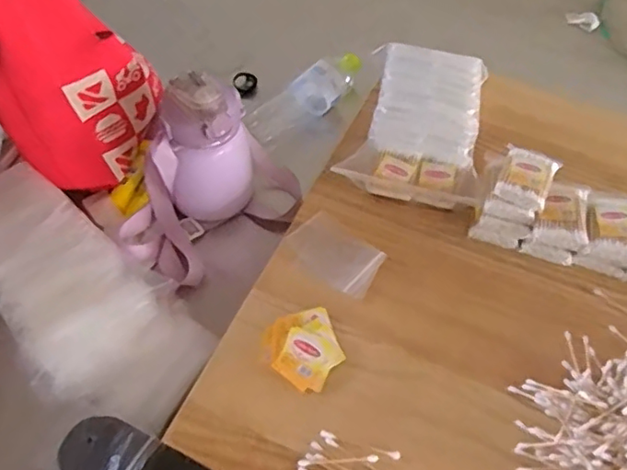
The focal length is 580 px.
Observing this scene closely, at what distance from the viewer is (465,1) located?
6.738 ft

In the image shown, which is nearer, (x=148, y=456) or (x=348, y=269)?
(x=148, y=456)

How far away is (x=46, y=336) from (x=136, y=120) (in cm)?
28.5

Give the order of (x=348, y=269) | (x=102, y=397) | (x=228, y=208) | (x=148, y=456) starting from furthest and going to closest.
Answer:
(x=228, y=208), (x=348, y=269), (x=102, y=397), (x=148, y=456)

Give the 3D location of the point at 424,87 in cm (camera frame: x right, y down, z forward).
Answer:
(13.9, -18.3, 71.4)

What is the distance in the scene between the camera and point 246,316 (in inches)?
23.83

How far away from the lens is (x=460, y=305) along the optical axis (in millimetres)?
626

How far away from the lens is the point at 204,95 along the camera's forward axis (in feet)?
1.990

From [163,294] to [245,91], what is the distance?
385 millimetres

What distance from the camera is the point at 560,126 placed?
0.834 metres

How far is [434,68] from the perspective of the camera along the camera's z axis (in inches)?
29.14

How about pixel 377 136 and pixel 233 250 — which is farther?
pixel 233 250

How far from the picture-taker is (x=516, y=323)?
619 millimetres

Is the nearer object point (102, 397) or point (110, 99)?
point (102, 397)

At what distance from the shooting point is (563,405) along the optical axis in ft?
1.695

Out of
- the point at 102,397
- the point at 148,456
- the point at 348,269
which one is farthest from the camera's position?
the point at 348,269

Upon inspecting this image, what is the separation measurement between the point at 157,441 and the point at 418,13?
1.976m

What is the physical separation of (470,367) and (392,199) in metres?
0.217

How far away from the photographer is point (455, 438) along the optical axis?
549mm

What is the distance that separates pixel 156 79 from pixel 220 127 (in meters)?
0.171

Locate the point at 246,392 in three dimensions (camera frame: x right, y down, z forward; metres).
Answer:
(-0.064, 0.150, 0.564)

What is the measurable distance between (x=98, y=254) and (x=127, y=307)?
0.069 meters

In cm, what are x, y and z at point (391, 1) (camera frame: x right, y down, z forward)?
(29.6, -88.4, 215.7)
